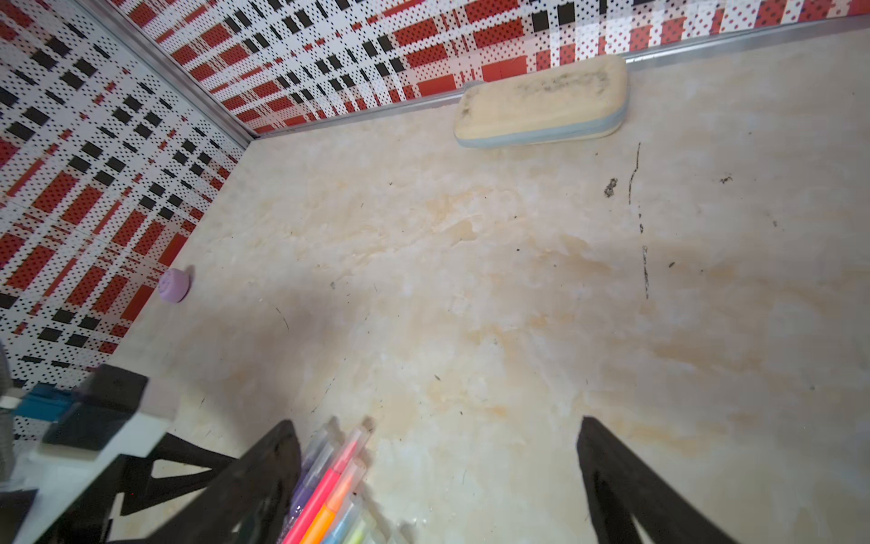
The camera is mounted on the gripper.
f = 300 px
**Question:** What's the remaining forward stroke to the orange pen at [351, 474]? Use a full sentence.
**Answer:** Ignoring sideways offset, the orange pen at [351, 474] is ahead of the fingertips along the gripper's axis by 9.0 centimetres.

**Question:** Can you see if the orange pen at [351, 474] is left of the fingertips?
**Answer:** yes

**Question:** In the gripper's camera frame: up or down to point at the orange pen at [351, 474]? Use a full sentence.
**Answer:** In image space, the end effector points at the orange pen at [351, 474] after moving down.

